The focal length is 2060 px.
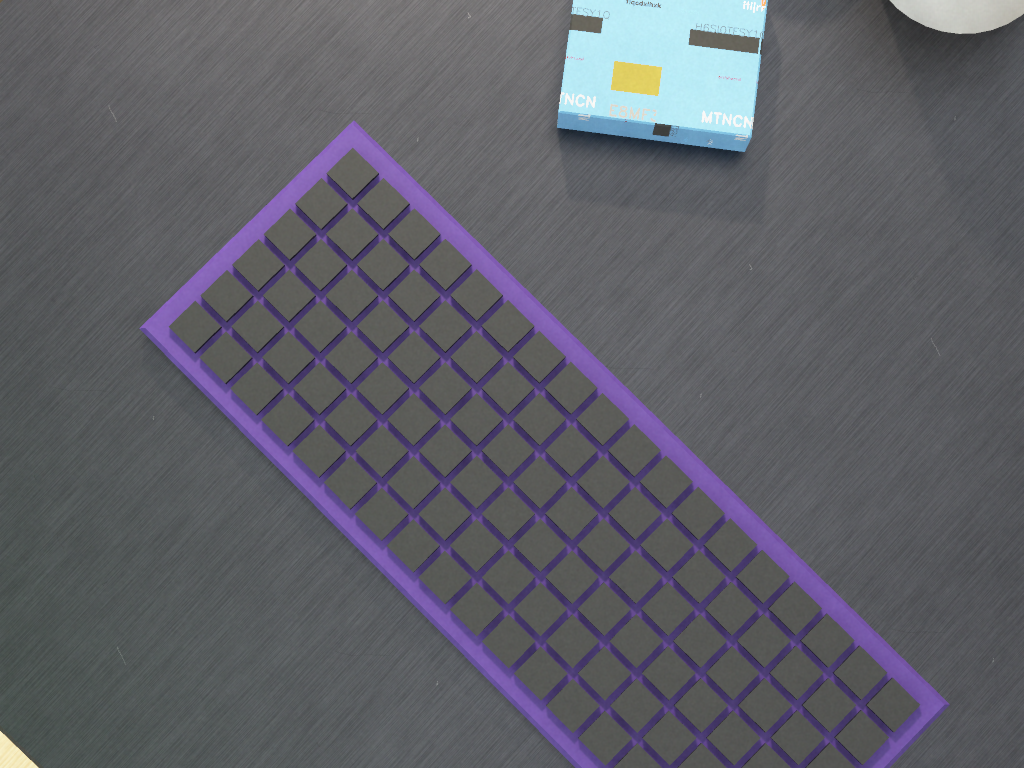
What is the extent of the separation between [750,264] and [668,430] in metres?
0.085

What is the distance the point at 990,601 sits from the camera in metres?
0.888

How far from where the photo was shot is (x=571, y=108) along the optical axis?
88.8 cm

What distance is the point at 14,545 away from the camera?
0.890 meters

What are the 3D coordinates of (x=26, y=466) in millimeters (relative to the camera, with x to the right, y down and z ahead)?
(-210, 36, 895)

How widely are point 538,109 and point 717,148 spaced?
8.1 centimetres

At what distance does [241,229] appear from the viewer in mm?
896

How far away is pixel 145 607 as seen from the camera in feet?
2.910

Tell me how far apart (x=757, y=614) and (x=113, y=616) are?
0.275 meters

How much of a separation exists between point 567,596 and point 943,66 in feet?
0.951

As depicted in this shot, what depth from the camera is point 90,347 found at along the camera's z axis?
35.50 inches

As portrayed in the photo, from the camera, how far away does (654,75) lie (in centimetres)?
89.0

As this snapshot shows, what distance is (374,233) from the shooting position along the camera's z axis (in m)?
0.891

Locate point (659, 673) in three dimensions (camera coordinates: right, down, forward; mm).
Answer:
(62, 122, 867)
